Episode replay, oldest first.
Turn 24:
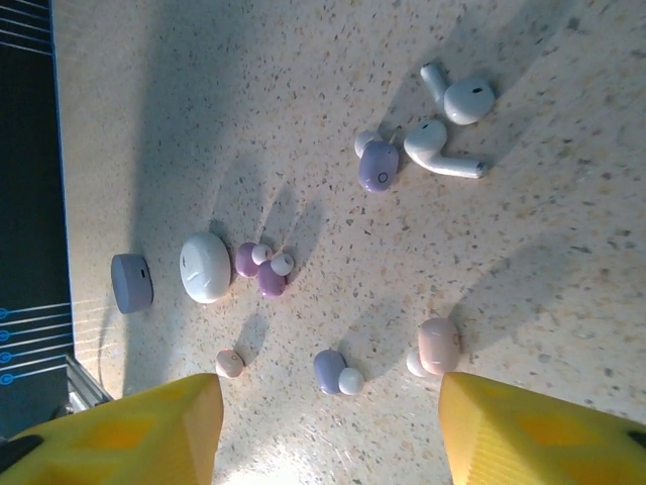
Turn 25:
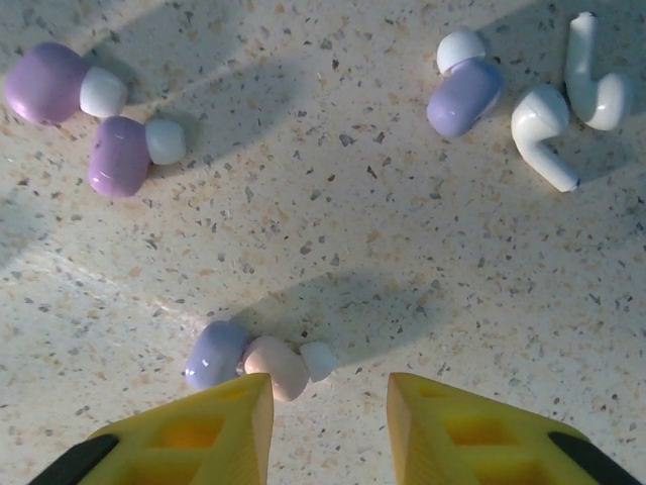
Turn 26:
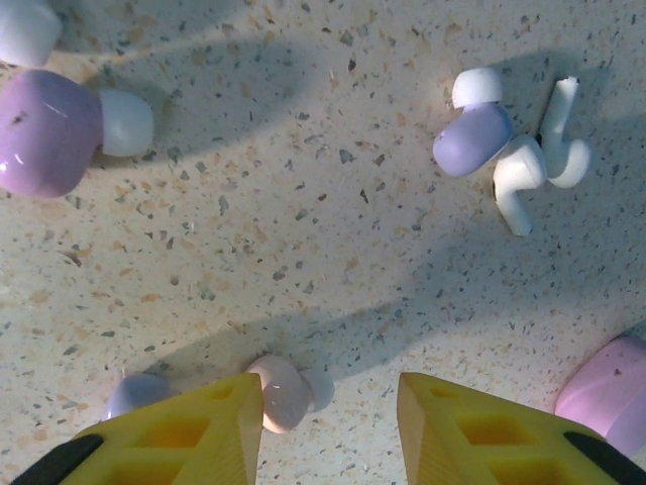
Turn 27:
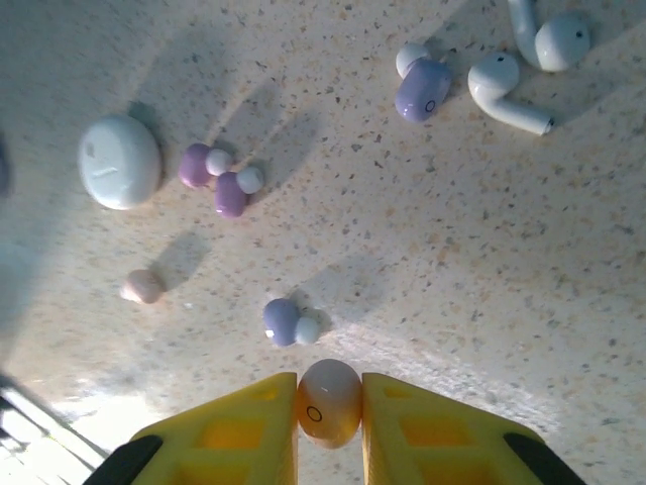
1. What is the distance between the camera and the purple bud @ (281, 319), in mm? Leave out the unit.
175
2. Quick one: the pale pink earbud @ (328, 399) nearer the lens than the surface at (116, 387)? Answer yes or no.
yes
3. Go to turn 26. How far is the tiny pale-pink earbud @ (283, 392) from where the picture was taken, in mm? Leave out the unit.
99
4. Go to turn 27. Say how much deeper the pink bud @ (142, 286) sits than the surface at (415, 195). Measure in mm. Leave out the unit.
60
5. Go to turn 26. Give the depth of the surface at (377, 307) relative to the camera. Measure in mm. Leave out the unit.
119
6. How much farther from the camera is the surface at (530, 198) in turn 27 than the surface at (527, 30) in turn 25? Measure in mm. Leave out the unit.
23
